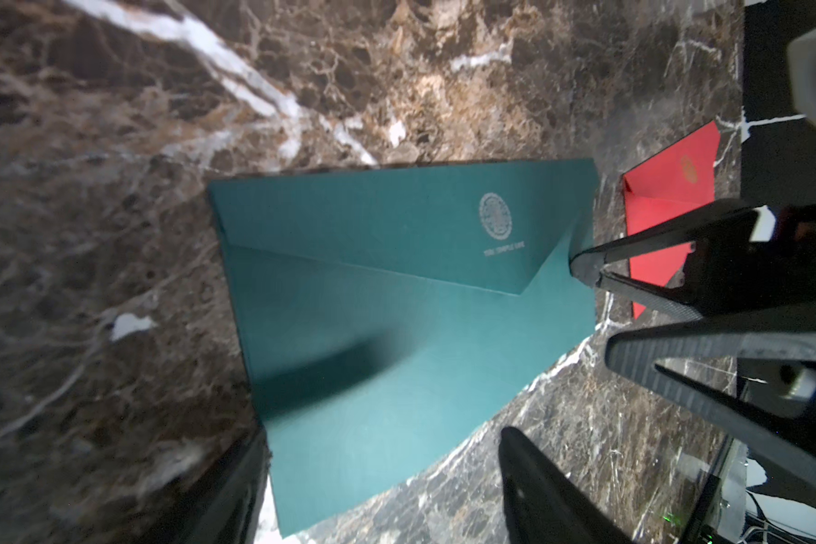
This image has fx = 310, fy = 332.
Q: Distance and direction, both horizontal and vertical, from the gripper's aim to the dark green envelope seen at <409, 300>? Reply in plain English.
A: 0.5 inches to the right and 0.8 inches up, then it's aligned.
Q: How much does the wrist need to advance for the fingertips to be even with the red envelope seen at <668, 185>? Tell me briefly.
A: 7.9 inches or so.
Q: Operator question: how far should I jog the arm left/right and up/down to center on the red envelope seen at <668, 185>? Tell me briefly.
A: It needs 9.9 inches to the right and 1.1 inches up.
Q: Along the approach axis only, how far from the fingertips to the dark green envelope seen at <409, 300>? Tell me briefly.
A: 1.6 inches more.
